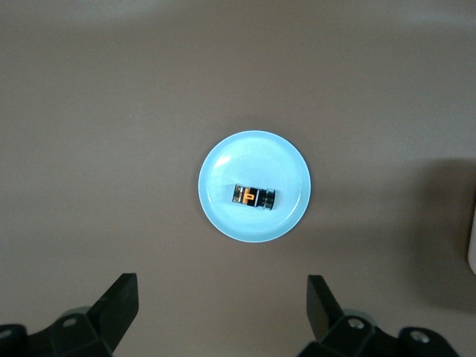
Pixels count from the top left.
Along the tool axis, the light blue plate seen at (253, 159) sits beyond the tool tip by 13.1 in.
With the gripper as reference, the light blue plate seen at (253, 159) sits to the right.
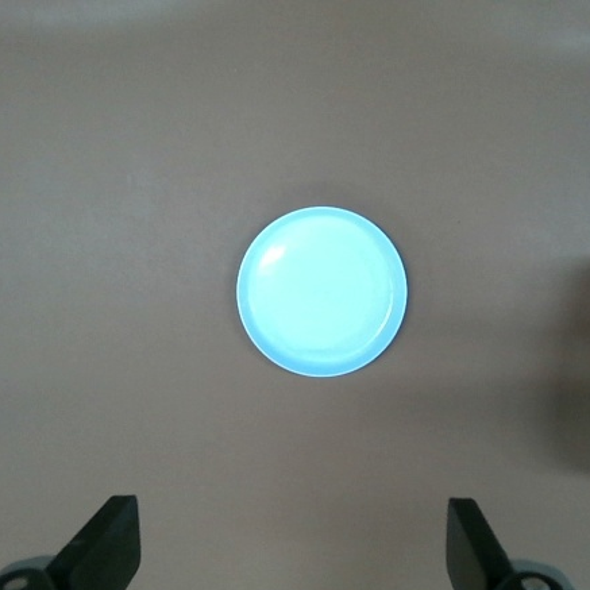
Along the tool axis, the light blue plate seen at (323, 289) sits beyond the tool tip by 17.0 in.
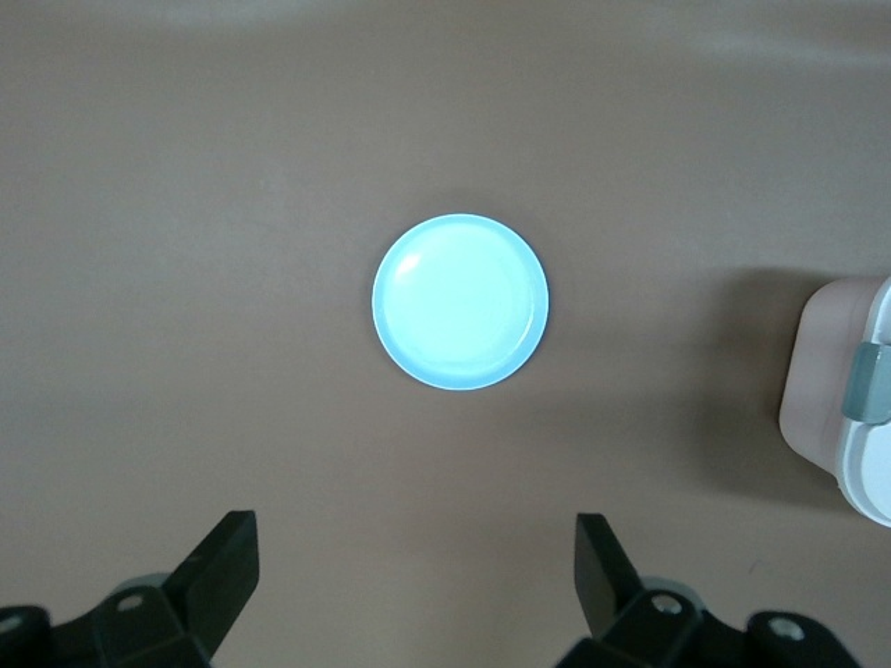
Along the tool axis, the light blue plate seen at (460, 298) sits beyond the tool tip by 16.8 in.
